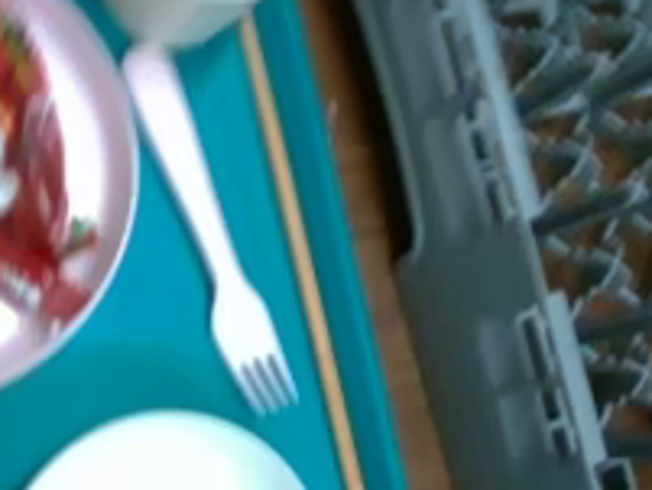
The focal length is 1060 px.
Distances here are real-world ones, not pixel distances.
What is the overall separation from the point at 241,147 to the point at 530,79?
0.14 m

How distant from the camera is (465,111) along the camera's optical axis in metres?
0.42

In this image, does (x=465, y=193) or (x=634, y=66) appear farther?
(x=634, y=66)

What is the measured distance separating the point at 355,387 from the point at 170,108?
0.14 m

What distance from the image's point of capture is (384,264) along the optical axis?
1.571 feet

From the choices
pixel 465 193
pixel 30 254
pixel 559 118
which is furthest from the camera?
pixel 559 118

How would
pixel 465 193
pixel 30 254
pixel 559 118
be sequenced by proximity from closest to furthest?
pixel 30 254 → pixel 465 193 → pixel 559 118

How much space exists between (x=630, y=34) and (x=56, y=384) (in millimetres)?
321

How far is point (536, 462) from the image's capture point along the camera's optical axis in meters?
0.41

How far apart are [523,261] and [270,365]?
117mm

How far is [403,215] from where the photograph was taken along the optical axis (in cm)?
48.7

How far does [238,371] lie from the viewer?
43.8cm

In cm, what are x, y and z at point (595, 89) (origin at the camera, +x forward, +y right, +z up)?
(51.9, 13.2, 7.5)

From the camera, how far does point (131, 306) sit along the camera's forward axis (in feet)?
1.42

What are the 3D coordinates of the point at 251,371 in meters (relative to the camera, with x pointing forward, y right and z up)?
(0.439, -0.031, -0.053)

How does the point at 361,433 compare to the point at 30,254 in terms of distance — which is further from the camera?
the point at 361,433

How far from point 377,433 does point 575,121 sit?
0.19 metres

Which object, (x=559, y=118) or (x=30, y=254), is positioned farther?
(x=559, y=118)

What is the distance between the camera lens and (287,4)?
46.8cm

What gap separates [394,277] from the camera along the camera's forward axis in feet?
1.57

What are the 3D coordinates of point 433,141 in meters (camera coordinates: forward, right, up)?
(0.439, 0.044, 0.042)

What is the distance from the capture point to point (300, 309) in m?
0.46

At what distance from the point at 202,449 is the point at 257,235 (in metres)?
0.10
